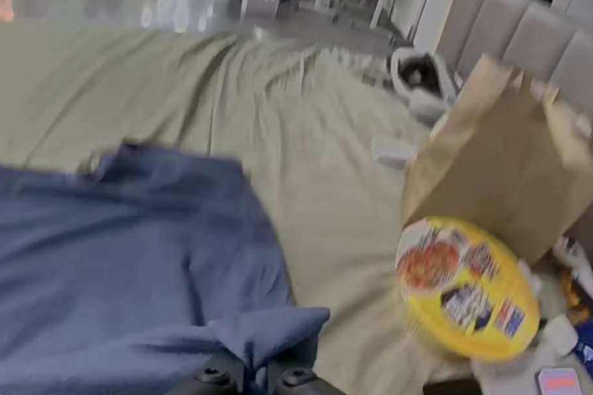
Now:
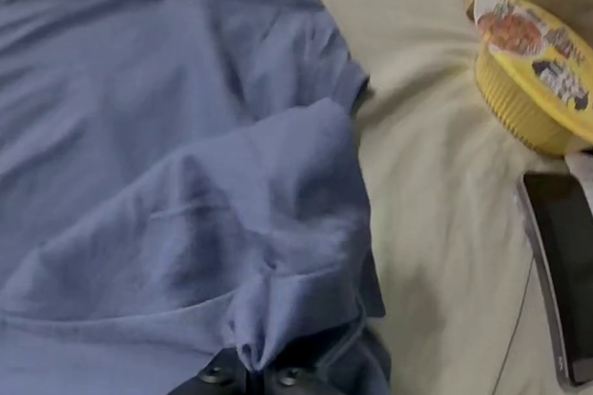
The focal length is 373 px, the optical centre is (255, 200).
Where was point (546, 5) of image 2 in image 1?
[473, 219]
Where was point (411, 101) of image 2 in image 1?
[334, 331]
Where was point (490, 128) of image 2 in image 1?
[402, 344]
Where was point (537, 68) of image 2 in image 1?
[445, 298]
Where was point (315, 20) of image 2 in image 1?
[266, 259]
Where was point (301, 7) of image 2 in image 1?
[257, 242]
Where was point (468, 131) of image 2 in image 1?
[379, 352]
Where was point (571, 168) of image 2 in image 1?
[474, 368]
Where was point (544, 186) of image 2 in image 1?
[441, 394]
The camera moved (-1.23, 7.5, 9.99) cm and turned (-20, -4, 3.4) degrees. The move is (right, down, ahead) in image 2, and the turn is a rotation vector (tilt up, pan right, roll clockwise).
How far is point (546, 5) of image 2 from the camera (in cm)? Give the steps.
Same point in image 1: (473, 219)
Lens distortion: too large to triangulate
Depth by eye ≈ 27.9 cm
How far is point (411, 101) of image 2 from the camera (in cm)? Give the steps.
Same point in image 1: (334, 331)
Lens distortion: too large to triangulate
Depth by eye ≈ 26.9 cm
